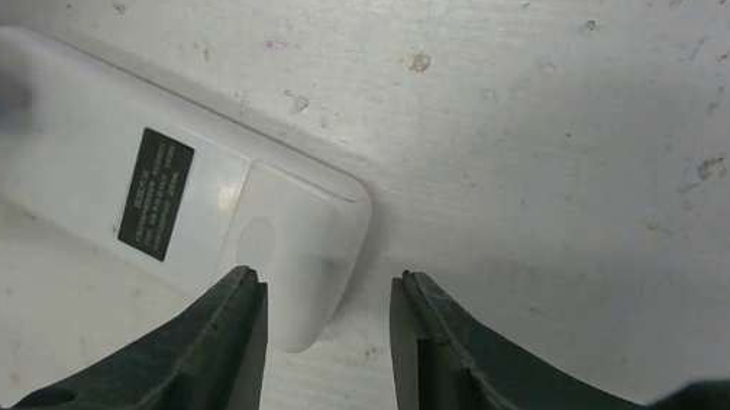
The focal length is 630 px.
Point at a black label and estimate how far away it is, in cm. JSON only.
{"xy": [162, 161], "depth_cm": 18.1}
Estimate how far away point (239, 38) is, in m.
0.185
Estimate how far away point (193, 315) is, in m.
0.110
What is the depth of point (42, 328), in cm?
23.2
